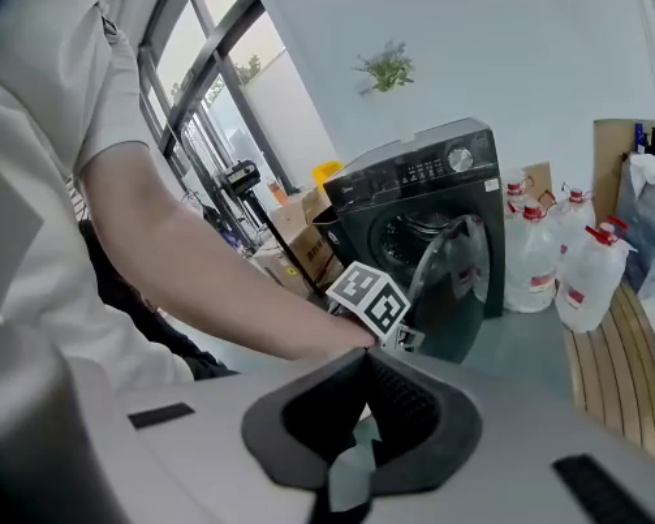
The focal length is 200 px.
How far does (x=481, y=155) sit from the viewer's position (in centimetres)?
37.5

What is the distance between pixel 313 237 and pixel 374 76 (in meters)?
1.295

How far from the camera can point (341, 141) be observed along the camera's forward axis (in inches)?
48.60

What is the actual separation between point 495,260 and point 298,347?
2.302ft

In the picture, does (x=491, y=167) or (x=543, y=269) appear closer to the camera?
(x=491, y=167)

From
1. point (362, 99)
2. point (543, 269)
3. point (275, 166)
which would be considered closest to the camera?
point (543, 269)

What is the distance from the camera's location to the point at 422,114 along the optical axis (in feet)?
2.859

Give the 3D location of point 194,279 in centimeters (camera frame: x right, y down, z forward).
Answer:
(-13.2, 1.8, 18.4)

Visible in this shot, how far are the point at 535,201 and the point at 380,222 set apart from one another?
0.615m

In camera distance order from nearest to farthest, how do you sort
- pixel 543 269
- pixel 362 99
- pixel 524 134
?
pixel 543 269, pixel 524 134, pixel 362 99

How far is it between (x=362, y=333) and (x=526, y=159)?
1337 mm

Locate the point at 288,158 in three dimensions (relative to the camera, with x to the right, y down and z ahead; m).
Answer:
(-0.429, -1.055, 1.908)

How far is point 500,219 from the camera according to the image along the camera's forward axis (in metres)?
0.450

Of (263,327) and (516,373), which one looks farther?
(516,373)

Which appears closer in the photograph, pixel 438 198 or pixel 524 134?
pixel 438 198

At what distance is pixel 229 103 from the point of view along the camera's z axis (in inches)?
69.29

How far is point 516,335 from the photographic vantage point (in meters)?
0.604

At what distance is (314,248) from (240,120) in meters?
1.657

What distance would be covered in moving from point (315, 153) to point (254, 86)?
0.951m

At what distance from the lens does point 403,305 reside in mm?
249

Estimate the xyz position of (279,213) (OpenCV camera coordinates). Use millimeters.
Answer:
(-465, -459, 1861)

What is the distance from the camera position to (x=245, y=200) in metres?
1.060

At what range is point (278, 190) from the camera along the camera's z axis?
1.879 meters
